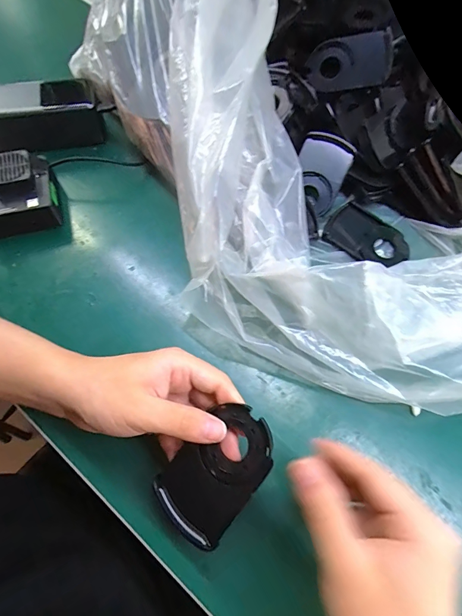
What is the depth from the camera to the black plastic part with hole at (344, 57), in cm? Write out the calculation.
Edge pixels: (306, 70), (394, 55)
Real size across the line of sight: about 10.5 cm
Size in pixels = sqrt((394 - 306)^2 + (70 - 55)^2) = 89 px
Focal length: about 340 px
Depth = focal length * real size / size in pixels = 340 * 10.5 / 89 = 40.1 cm
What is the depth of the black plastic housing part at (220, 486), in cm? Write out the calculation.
Edge pixels: (264, 420), (177, 529)
Real size across the line of sight: about 9.5 cm
Size in pixels = sqrt((264 - 177)^2 + (529 - 420)^2) = 139 px
Depth = focal length * real size / size in pixels = 340 * 9.5 / 139 = 23.2 cm
